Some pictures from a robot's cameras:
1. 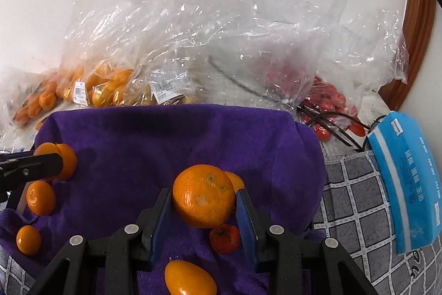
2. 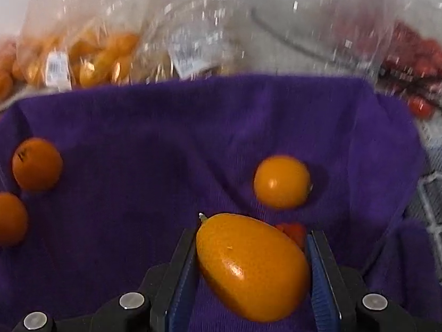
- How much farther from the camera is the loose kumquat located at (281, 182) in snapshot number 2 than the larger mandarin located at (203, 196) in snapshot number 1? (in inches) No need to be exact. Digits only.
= 3
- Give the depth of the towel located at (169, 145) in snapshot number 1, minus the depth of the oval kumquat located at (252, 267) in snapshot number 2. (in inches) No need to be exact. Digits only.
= 4
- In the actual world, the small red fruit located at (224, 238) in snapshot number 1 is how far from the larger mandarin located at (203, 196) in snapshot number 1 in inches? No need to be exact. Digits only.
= 2
